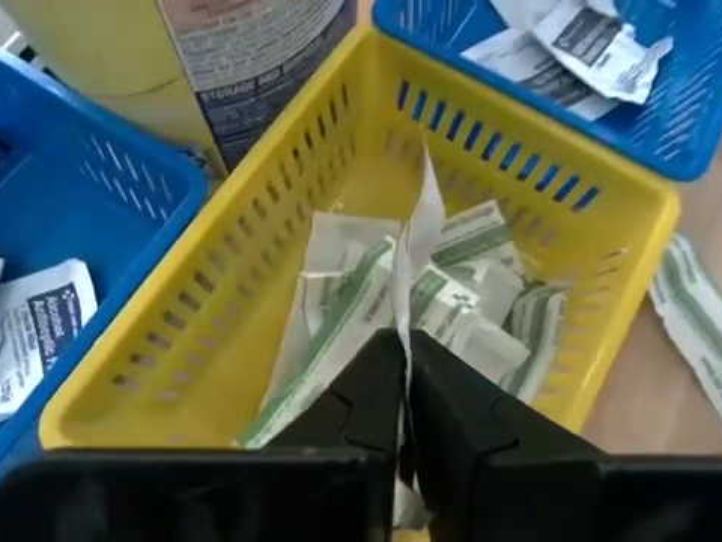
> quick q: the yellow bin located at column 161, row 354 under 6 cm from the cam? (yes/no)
no
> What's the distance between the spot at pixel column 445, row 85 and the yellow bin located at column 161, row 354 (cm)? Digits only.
12.0
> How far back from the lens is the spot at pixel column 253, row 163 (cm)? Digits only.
13.9
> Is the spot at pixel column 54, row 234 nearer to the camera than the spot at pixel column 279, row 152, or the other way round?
spot at pixel column 279, row 152
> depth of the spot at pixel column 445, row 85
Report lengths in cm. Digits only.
15.4
